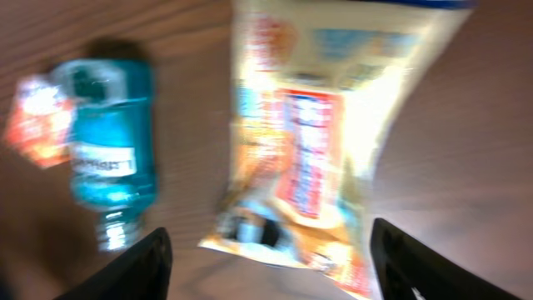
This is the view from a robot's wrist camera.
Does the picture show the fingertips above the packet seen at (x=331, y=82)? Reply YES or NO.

NO.

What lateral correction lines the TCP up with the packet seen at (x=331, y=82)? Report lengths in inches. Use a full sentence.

Measured left/right from the fingertips, the packet seen at (x=331, y=82) sits 1.9in right.

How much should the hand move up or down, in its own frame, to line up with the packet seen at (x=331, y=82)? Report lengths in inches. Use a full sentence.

For the arm to point straight at the packet seen at (x=331, y=82), its up/down shift in the gripper's frame is 1.4in up.

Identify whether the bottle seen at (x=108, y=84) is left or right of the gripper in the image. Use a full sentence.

Measured against the claw, the bottle seen at (x=108, y=84) lies left.

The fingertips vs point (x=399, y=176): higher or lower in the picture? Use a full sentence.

The fingertips are lower in the picture.

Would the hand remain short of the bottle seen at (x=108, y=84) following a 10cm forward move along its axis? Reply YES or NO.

YES

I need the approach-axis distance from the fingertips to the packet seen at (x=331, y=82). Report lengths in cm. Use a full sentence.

The remaining forward travel before the fingers are even with the packet seen at (x=331, y=82) is 12.4cm.

